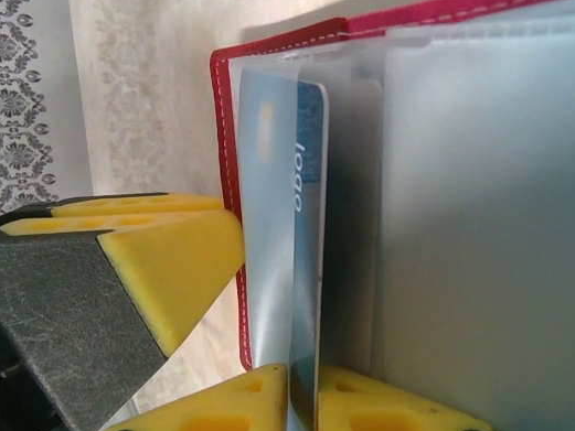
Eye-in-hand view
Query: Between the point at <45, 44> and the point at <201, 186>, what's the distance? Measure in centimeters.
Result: 43.8cm.
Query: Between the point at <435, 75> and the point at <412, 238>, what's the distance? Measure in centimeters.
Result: 2.8cm.
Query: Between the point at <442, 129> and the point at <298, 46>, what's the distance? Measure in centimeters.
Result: 4.7cm.
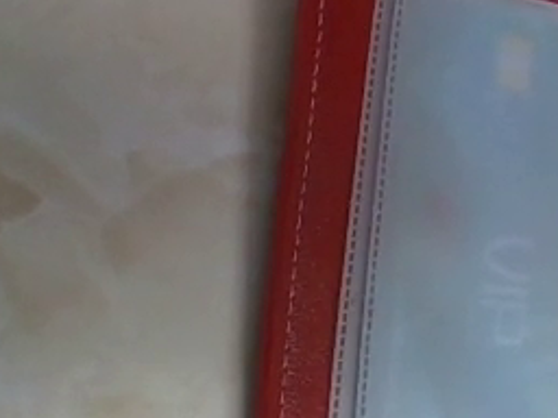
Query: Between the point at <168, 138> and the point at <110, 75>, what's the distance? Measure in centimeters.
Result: 1.5cm.
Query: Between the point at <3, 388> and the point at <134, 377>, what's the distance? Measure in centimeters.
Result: 2.1cm.
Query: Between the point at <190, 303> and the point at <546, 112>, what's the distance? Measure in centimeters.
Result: 8.1cm.
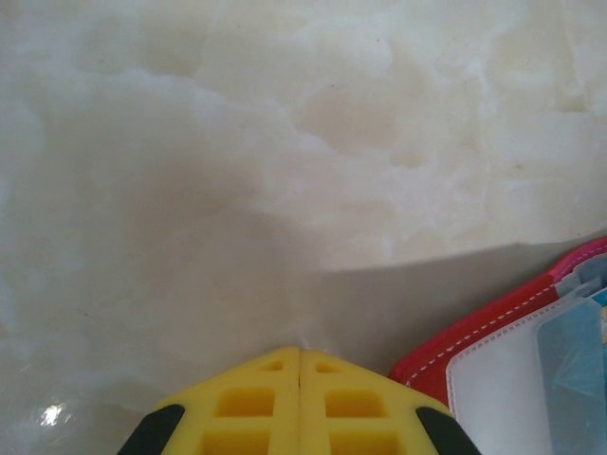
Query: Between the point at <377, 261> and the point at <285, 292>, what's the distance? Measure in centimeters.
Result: 2.3cm.
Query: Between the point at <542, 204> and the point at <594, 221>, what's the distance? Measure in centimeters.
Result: 2.0cm.
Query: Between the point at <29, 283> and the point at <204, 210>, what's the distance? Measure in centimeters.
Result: 3.6cm.
